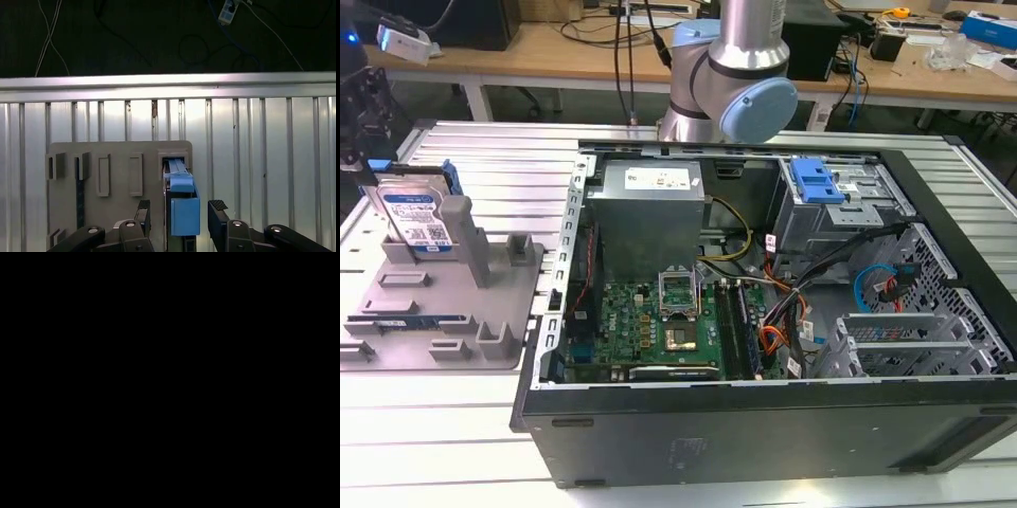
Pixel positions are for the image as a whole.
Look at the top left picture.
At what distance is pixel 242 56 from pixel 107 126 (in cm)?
104.4

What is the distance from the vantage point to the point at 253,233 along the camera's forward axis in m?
0.112

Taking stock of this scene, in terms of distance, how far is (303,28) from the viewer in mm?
1132

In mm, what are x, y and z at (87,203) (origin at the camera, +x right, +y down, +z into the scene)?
(-113, 108, 296)

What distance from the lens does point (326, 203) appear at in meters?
0.301

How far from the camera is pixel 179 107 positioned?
0.309m

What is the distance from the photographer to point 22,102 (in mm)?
308

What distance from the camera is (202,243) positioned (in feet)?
0.990

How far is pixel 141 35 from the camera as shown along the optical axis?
114.2cm

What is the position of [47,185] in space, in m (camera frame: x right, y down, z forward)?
(-0.177, 0.085, 0.305)

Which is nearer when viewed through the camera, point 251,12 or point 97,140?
point 97,140

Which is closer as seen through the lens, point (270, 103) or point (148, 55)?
point (270, 103)

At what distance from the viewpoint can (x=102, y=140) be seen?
30.8cm

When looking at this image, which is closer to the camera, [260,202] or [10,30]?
[260,202]

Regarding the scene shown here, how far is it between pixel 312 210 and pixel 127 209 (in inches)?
10.60

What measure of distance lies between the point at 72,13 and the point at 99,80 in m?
1.104

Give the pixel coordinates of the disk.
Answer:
(184,217)

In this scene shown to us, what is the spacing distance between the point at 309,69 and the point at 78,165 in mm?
1302
